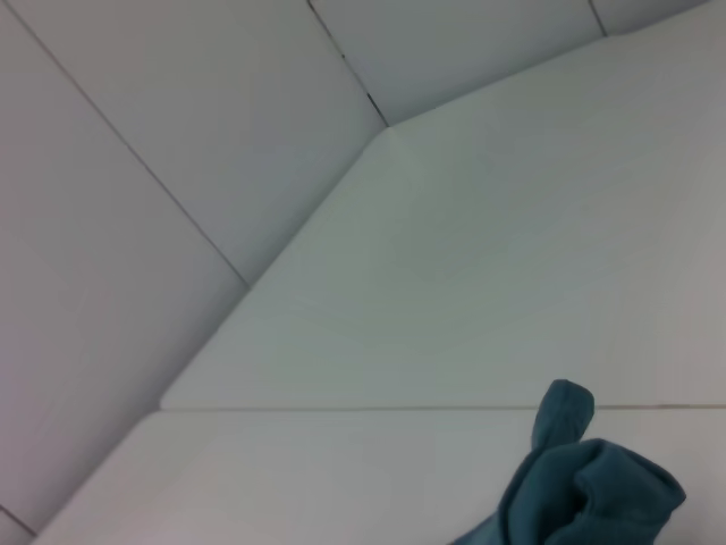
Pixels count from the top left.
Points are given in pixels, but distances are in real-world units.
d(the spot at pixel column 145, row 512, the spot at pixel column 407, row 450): 28.2 cm
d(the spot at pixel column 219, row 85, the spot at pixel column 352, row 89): 25.2 cm
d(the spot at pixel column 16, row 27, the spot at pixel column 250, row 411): 50.8 cm
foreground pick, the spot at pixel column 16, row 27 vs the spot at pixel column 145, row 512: the spot at pixel column 145, row 512
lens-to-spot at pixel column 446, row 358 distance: 53.0 cm
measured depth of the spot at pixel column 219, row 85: 95.4 cm
